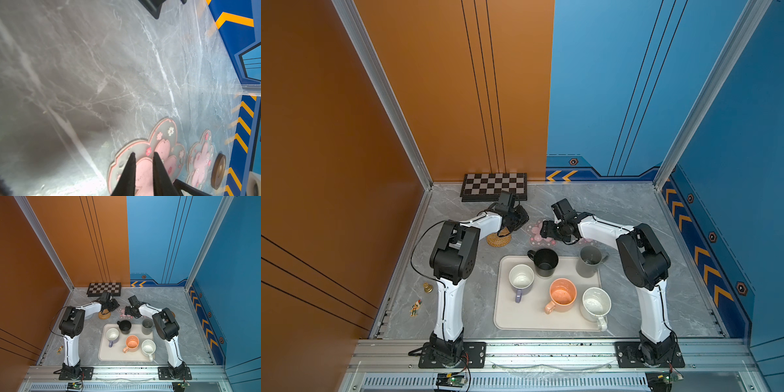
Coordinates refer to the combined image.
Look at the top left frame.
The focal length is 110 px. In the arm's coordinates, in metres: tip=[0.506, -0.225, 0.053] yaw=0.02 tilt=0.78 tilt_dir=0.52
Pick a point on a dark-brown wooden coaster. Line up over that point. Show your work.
Dark-brown wooden coaster: pixel (218, 171)
Where the gripper would land: (122, 143)
Error right in the picture ≈ 0.350 m
Error up in the picture ≈ -0.215 m
Picture right, in the arm's axes = (cos(yaw), sin(yaw)) = (cos(0.02), sin(0.02)) = (1.000, 0.020)
Picture up, in the arm's axes = (-sin(yaw), cos(yaw)) = (-0.020, 1.000)
Move = error right · picture right + error up · picture up = 0.350 · (1.000, 0.020) + (-0.215) · (-0.020, 1.000) = (0.354, -0.208) m
Target = tip + move = (0.506, -0.225) + (0.354, -0.208) = (0.860, -0.433) m
Length of the move = √(0.354² + (-0.208)²) = 0.411 m
Lined up before moving (within 0.02 m)? 0.411 ≥ 0.02, so no
